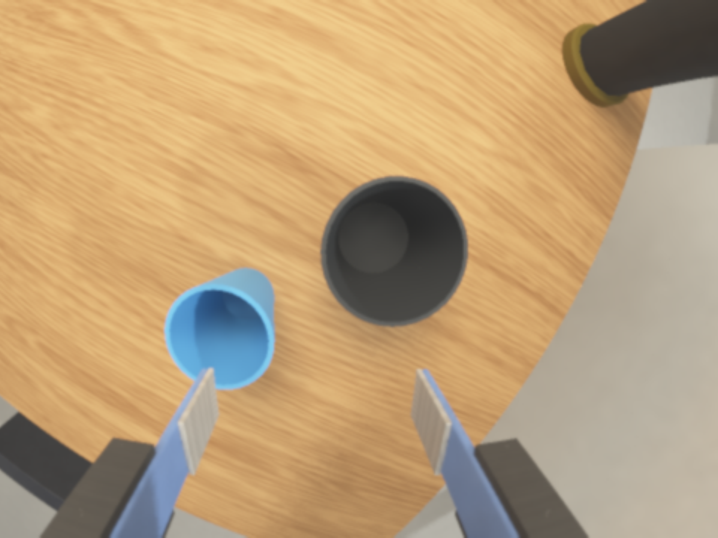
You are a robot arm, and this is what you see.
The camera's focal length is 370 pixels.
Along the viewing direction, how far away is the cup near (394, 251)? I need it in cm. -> 30 cm
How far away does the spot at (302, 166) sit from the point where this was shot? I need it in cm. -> 28 cm
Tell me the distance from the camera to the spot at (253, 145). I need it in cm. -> 27 cm
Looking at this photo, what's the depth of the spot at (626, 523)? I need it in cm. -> 33 cm
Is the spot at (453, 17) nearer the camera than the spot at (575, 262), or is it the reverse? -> the spot at (453, 17)
